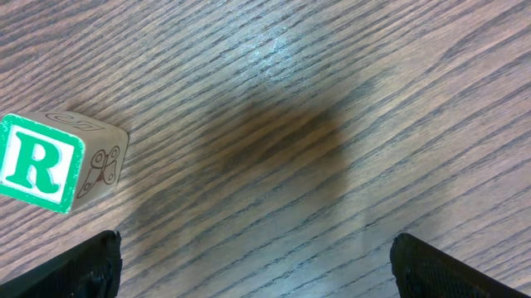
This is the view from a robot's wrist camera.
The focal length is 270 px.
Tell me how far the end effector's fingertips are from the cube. ~77 mm
